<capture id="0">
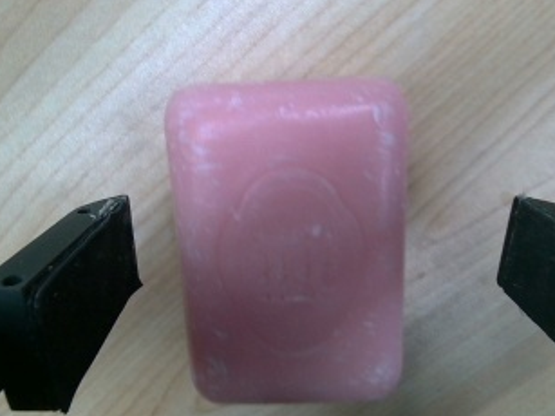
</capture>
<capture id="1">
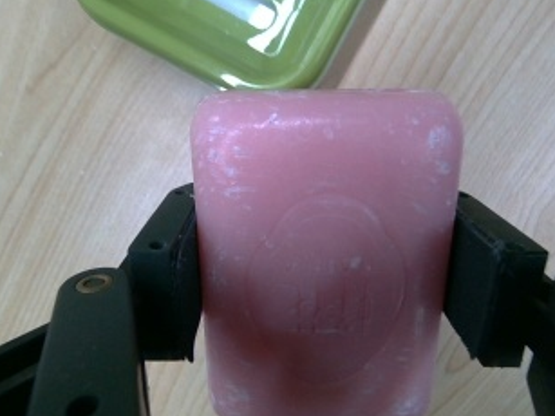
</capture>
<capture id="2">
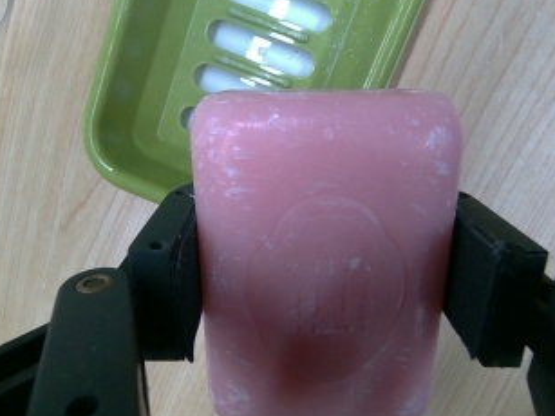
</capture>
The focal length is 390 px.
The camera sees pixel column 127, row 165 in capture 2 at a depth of 141 millimetres.
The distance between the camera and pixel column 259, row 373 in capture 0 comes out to 91 millimetres.
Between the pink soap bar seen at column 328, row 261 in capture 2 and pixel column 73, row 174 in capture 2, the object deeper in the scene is pixel column 73, row 174 in capture 2.
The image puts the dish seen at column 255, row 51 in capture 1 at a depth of 146 millimetres.
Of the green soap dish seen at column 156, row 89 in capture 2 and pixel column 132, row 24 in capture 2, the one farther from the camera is the green soap dish seen at column 156, row 89 in capture 2.
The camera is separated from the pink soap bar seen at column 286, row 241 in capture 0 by 84 millimetres.
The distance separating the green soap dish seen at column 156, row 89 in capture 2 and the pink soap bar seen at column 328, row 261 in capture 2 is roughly 110 millimetres.
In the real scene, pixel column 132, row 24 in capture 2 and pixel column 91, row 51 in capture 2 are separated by 49 millimetres, point to point.
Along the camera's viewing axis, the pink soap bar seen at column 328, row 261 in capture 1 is 76 millimetres out.
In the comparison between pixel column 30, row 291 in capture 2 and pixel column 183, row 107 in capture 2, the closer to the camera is pixel column 183, row 107 in capture 2.
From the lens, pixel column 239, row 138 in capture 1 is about 72 millimetres away.
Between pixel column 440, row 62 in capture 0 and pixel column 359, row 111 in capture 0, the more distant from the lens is pixel column 440, row 62 in capture 0.
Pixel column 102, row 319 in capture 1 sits 61 millimetres from the camera.
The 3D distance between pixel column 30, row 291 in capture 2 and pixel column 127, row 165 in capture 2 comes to 106 millimetres.
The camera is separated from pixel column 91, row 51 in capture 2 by 165 millimetres.
